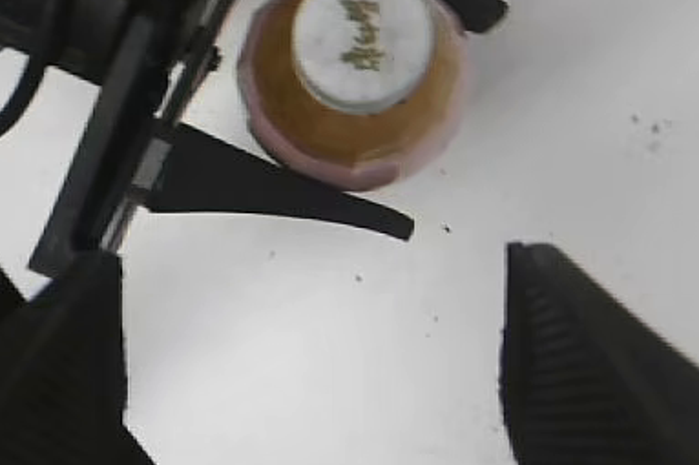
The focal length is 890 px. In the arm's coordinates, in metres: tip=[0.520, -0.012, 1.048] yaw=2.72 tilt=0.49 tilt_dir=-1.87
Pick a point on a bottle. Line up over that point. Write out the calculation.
Bottle: pixel (356, 73)
Spot straight below the gripper: (343, 223)
Gap right in the image: about 0.005 m
Gap up in the image: about 0.040 m
Image right, in the arm's axes = (cos(yaw), sin(yaw)) = (cos(2.72), sin(2.72)) = (-0.912, 0.409)
Image up, in the arm's axes = (-sin(yaw), cos(yaw)) = (-0.409, -0.912)
Move = gap right * image right + gap up * image up = 0.005 * (-0.912, 0.409) + 0.040 * (-0.409, -0.912) = (-0.021, -0.034) m
Target = tip + move = (0.520, -0.012) + (-0.021, -0.034) = (0.499, -0.046) m
Length of the move = sqrt((-0.021)^2 + (-0.034)^2) = 0.040 m
Lined up before the move (within 0.02 m)? 0.040 >= 0.02, so no
